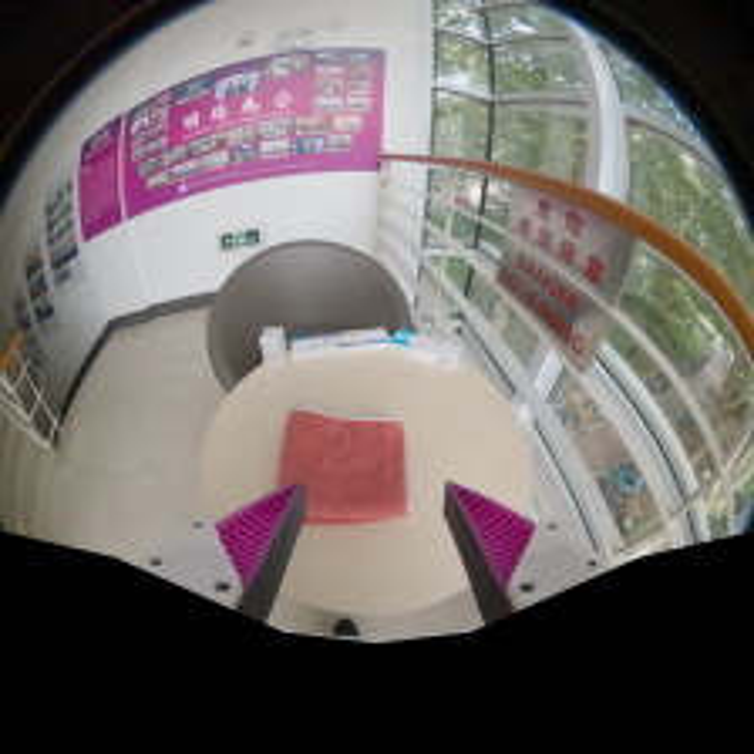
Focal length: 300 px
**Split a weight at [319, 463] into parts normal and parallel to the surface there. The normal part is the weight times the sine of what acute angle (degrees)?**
88

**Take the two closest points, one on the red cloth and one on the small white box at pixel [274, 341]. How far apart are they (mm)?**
175

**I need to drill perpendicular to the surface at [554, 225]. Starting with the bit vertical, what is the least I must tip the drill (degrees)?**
90

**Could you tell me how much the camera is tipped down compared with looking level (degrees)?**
45

